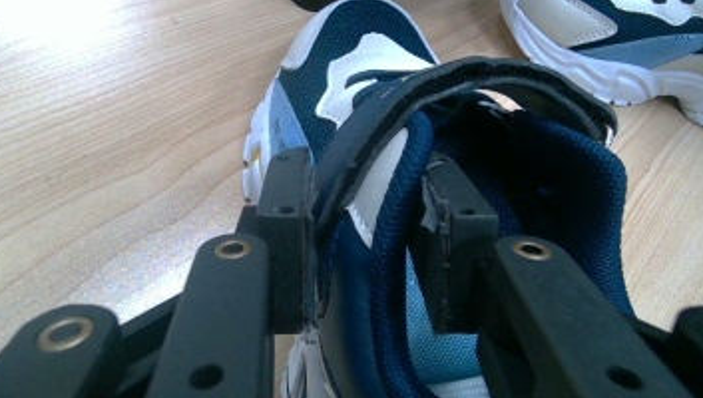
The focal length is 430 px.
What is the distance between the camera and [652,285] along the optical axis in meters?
0.214

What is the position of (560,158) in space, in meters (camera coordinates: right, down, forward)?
(0.047, -0.009, 0.099)

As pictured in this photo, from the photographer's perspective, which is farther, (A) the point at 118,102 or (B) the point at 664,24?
(B) the point at 664,24

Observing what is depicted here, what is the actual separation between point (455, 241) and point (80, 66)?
18.6 cm

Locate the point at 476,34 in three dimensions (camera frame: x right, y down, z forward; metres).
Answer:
(0.082, -0.108, 0.286)

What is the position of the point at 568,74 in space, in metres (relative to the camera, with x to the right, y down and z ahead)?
(0.133, -0.077, 0.270)

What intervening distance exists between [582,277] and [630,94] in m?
0.268

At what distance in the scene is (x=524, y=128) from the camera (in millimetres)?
105

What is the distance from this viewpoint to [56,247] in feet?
0.469

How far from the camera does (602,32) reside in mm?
251

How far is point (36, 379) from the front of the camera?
49 millimetres

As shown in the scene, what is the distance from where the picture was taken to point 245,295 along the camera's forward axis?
2.52 inches

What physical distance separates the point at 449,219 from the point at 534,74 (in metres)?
0.040

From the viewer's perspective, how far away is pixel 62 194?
0.153 metres

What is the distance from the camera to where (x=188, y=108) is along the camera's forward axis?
18.9 centimetres

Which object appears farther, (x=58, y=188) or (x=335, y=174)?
(x=58, y=188)

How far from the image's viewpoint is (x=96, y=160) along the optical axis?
0.164m

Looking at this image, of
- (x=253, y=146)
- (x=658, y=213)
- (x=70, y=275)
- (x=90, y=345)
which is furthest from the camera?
(x=658, y=213)

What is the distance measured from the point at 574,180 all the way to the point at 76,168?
168 mm

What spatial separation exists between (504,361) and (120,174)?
0.152 metres

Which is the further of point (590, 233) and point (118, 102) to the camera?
point (118, 102)

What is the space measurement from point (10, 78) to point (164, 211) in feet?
0.297

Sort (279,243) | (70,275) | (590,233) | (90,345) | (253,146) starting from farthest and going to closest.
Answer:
(253,146) > (70,275) > (590,233) > (279,243) > (90,345)
